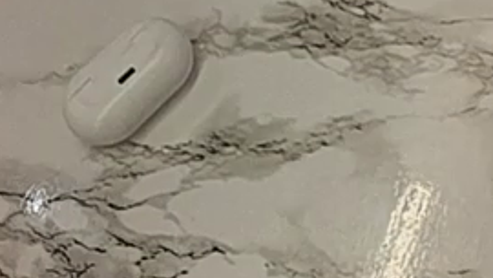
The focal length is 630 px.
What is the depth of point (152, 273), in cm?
24.3
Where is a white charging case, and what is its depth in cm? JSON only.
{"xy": [141, 68], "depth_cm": 27.0}
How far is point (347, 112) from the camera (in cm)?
26.2
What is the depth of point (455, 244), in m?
0.22
